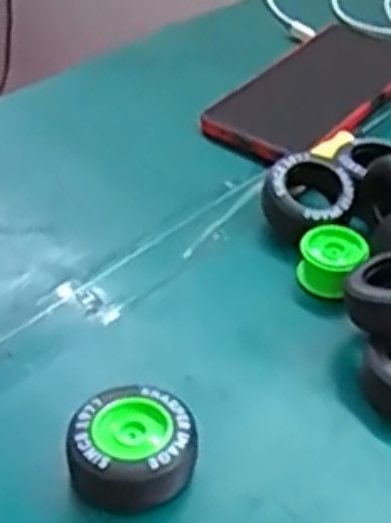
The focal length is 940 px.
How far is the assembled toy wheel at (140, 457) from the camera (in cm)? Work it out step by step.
Edges: (66, 447), (198, 447)
Real span: about 5.2 cm
Span in pixels = 198 - 66 = 132 px
Distance = focal length * real span / span in pixels = 940 * 5.2 / 132 = 37.0 cm
